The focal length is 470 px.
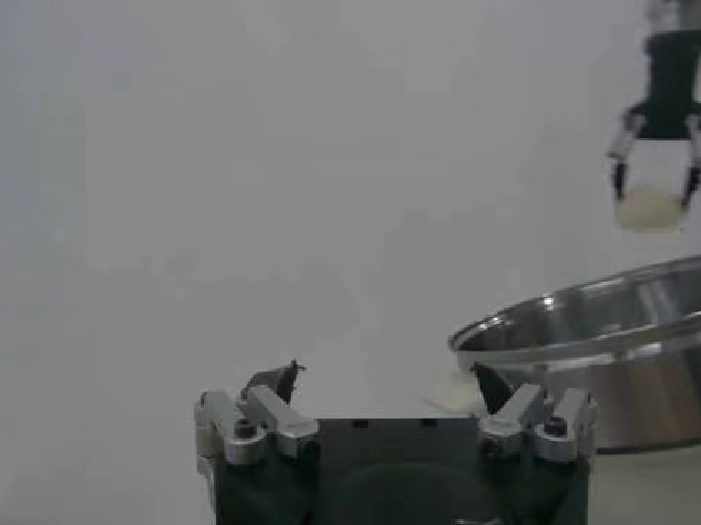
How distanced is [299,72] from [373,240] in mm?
267

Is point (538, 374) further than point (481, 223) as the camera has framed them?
No

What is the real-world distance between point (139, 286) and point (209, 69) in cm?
32.0

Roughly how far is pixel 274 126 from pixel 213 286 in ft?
0.799

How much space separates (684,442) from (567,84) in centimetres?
63.6

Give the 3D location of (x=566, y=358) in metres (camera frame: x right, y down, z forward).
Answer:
(0.135, 0.060, 0.289)

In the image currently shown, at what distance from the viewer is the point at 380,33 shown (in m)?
0.699

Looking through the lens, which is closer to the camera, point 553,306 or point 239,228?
point 553,306

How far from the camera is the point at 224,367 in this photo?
66.5 cm

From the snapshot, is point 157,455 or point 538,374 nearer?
point 538,374

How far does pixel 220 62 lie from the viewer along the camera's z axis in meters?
0.671

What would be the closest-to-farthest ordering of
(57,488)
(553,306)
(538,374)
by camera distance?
(538,374) → (553,306) → (57,488)

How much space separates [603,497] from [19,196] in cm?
73.8

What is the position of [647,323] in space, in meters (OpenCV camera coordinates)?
(0.311, 0.063, 0.481)

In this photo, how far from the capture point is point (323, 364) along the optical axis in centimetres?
67.7

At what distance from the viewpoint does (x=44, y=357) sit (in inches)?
25.18

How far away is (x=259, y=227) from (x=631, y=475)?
1.730ft

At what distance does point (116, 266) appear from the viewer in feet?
2.137

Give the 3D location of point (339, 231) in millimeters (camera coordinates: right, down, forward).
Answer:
(-16, -45, 683)

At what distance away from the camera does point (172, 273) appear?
0.659 m

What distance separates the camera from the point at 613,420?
0.276 m

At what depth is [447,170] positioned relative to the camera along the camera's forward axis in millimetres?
703

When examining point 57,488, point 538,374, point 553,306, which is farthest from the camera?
point 57,488
